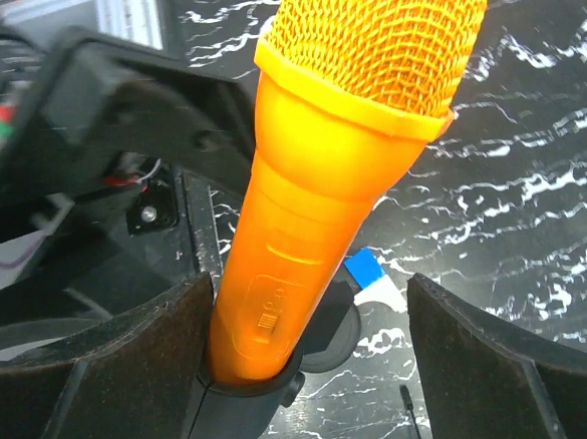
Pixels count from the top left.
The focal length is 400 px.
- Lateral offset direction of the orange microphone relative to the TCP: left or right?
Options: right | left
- right
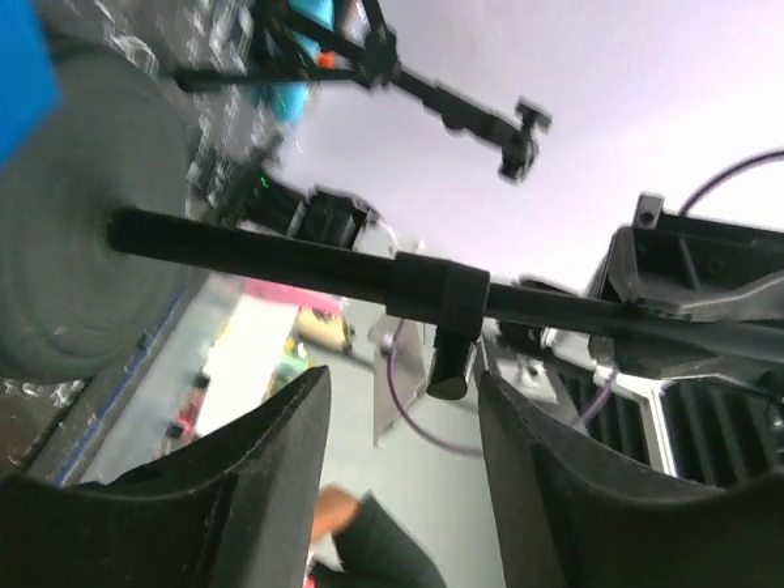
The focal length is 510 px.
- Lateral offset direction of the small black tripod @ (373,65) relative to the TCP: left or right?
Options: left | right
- left
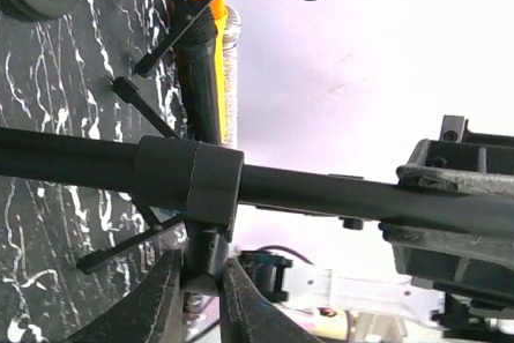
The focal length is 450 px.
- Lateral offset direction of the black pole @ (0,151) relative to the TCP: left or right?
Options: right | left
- left
